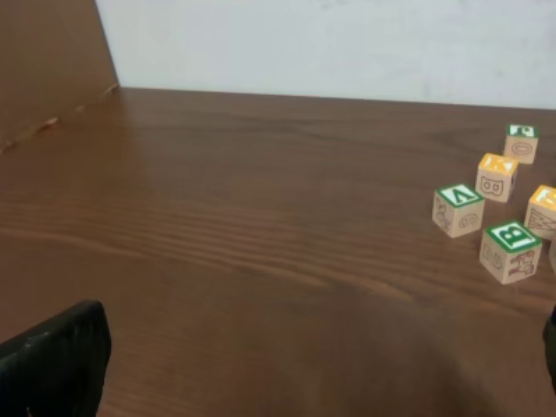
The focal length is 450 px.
[request] I need the width of the wooden block at (456, 214).
[reply] 40 mm
